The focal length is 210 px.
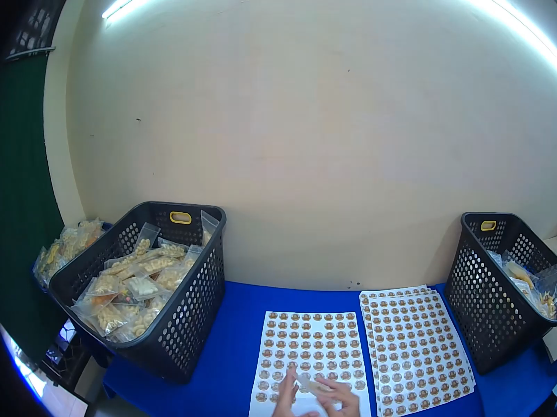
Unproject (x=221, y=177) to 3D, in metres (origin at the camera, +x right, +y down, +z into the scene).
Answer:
(-0.187, -0.098, 0.672)

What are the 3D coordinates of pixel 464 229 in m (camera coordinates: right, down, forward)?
(0.597, 0.077, 0.492)

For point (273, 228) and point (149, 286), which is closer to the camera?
point (149, 286)

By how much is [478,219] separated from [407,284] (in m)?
0.396

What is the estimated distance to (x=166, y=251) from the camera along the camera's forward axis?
0.686m

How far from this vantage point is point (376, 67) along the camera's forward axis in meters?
0.465

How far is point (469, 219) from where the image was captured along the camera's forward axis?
0.533 metres

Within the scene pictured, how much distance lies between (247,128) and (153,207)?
468mm

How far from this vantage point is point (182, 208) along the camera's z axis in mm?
710

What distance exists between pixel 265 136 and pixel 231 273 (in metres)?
0.532

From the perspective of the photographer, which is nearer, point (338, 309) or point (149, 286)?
point (149, 286)

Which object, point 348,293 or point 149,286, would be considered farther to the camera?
point 348,293

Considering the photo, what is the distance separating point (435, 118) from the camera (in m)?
0.555

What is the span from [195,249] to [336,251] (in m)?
0.469

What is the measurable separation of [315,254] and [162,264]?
0.517 m

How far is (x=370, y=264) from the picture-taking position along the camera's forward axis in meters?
0.717

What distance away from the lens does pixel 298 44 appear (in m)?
0.441

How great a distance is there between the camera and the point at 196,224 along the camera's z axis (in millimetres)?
725

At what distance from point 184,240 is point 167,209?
0.130m

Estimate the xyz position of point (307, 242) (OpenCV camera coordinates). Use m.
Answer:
(0.098, 0.115, 0.718)

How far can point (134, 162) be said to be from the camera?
69.0cm
